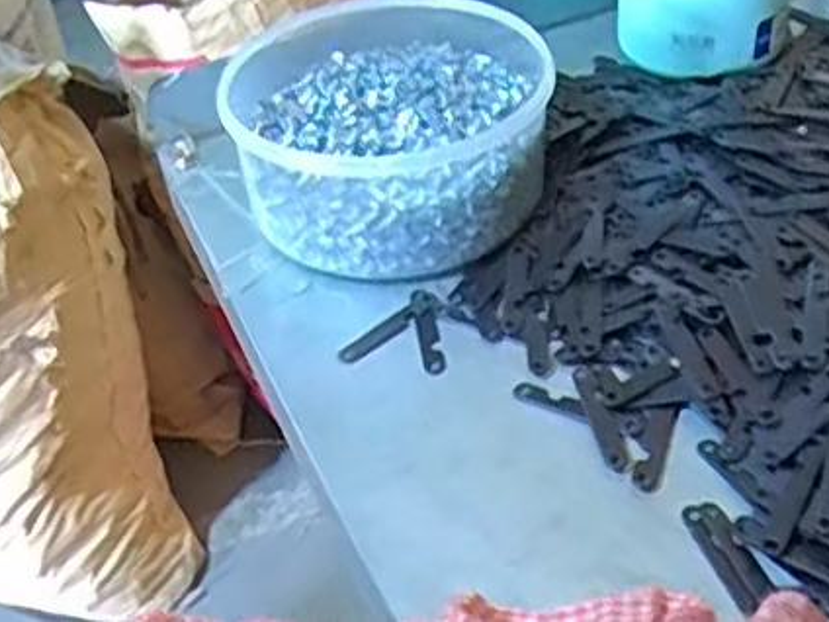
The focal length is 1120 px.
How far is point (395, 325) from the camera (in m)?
0.470
